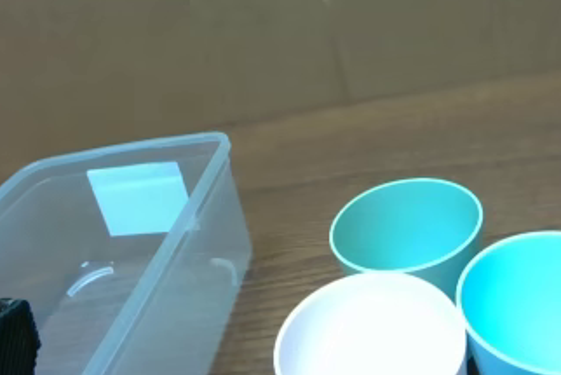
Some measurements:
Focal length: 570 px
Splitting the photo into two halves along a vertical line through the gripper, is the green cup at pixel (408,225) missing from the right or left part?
left
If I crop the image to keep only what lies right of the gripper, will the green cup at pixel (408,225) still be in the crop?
yes
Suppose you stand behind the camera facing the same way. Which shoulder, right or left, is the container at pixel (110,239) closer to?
left
